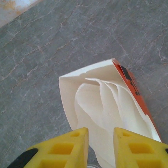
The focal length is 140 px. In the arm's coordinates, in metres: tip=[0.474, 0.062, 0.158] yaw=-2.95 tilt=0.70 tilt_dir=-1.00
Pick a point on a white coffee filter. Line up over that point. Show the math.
White coffee filter: pixel (99, 104)
Spot straight below the gripper: (126, 119)
Gap right in the image ≈ -0.011 m
Gap up in the image ≈ 0.021 m
Image right, in the arm's axes = (cos(yaw), sin(yaw)) = (cos(-2.95), sin(-2.95)) = (-0.982, -0.190)
Image up, in the arm's axes = (-sin(yaw), cos(yaw)) = (0.190, -0.982)
Move = gap right · image right + gap up · image up = -0.011 · (-0.982, -0.190) + 0.021 · (0.190, -0.982) = (0.015, -0.019) m
Goal = tip + move = (0.474, 0.062) + (0.015, -0.019) = (0.489, 0.043) m
Distance to move = √(0.015² + (-0.019)²) = 0.024 m
Lined up before moving (within 0.02 m)? 0.024 ≥ 0.02, so no
